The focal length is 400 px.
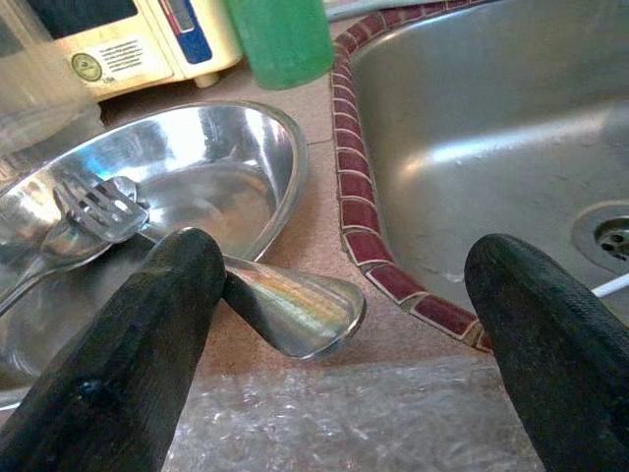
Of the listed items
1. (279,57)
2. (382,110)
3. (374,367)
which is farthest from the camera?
(382,110)

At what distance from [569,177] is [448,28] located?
0.562 ft

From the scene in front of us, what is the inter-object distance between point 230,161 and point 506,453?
16.0 cm

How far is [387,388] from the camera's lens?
92mm

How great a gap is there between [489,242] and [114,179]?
0.605 feet

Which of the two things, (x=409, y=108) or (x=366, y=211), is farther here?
(x=409, y=108)

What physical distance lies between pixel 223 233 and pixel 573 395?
0.141m

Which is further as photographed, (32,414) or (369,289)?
(369,289)

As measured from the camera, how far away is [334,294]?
9.4cm

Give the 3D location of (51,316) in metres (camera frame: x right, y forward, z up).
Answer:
(-0.108, 0.160, -0.033)

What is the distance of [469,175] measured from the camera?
0.383 m

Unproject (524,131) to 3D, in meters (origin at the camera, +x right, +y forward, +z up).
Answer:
(0.205, 0.384, 0.102)

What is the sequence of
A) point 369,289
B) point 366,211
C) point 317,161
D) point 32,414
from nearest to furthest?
point 32,414
point 369,289
point 366,211
point 317,161

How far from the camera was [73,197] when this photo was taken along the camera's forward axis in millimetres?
195

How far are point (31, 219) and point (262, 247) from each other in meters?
0.129

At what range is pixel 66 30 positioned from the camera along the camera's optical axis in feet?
0.815

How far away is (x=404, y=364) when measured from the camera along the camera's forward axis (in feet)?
0.332

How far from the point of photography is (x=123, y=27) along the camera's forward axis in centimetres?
24.7

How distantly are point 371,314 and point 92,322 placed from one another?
0.081 metres

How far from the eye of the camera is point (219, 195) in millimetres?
189

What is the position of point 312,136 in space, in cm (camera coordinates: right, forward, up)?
(-0.2, 21.6, 5.4)

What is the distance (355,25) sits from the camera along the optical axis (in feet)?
1.075

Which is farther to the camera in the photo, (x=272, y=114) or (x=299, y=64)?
(x=299, y=64)
